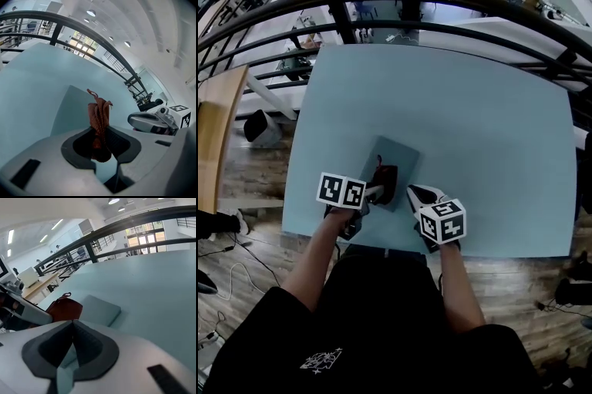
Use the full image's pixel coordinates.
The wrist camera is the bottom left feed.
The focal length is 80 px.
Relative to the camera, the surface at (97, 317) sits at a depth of 0.234m.
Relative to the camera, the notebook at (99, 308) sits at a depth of 0.260m.
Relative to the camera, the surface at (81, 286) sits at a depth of 0.430m.
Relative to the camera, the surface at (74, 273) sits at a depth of 0.665m.
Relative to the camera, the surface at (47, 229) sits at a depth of 3.357m.
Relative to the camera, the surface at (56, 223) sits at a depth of 3.033m.
